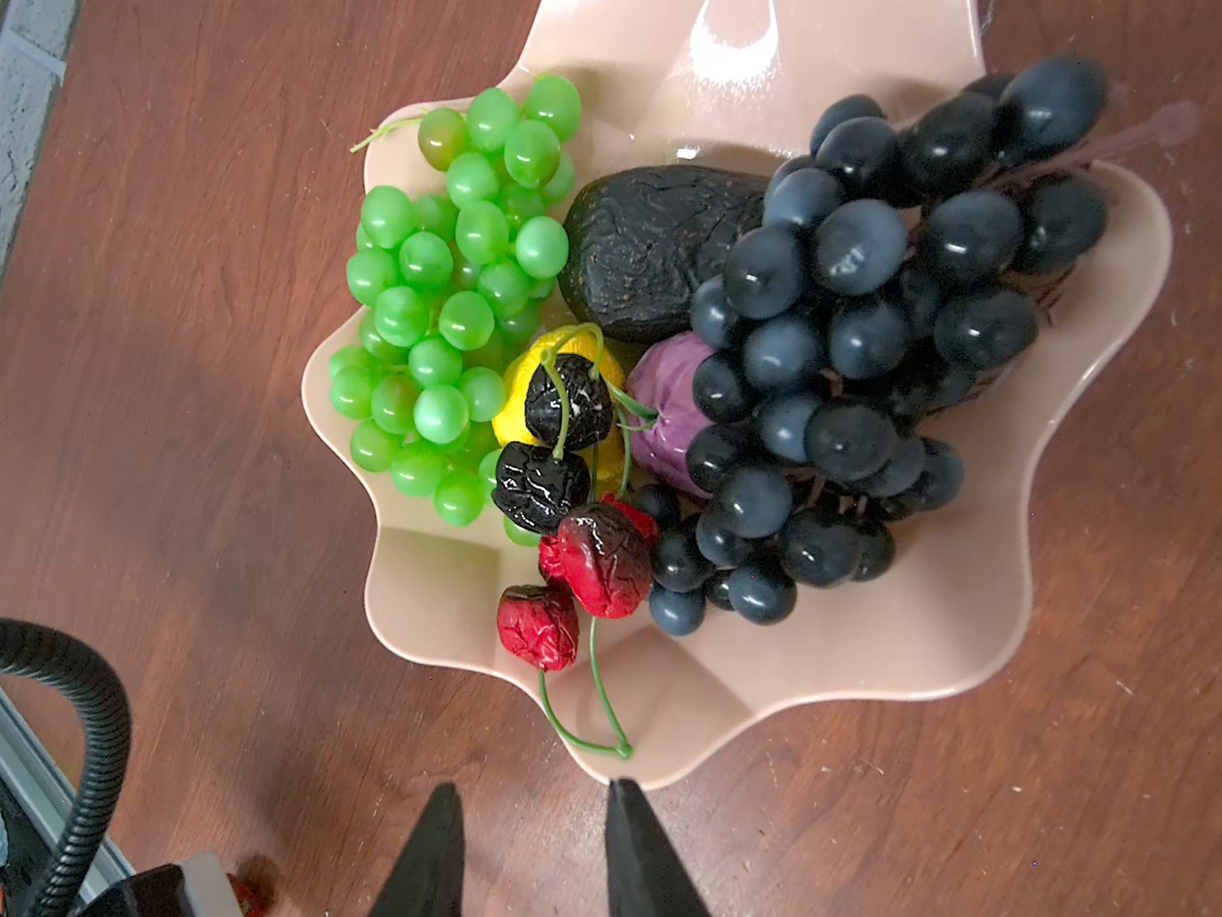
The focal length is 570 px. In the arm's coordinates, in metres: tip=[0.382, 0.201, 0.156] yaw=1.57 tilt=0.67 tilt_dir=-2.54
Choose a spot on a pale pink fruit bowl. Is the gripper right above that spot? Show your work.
Pale pink fruit bowl: pixel (710, 81)
Where the gripper would land: (658, 675)
Error right in the image: about 0.021 m
Error up in the image: about 0.193 m
Image right, in the arm's axes = (cos(yaw), sin(yaw)) = (cos(1.57), sin(1.57)) = (0.001, 1.000)
Image up, in the arm's axes = (-sin(yaw), cos(yaw)) = (-1.000, 0.001)
Move = error right * image right + error up * image up = 0.021 * (0.001, 1.000) + 0.193 * (-1.000, 0.001) = (-0.193, 0.021) m
Target = tip + move = (0.382, 0.201) + (-0.193, 0.021) = (0.189, 0.222) m
Distance to move = sqrt((-0.193)^2 + 0.021^2) = 0.194 m
Lined up (within 0.02 m)? 0.194 >= 0.02, so no
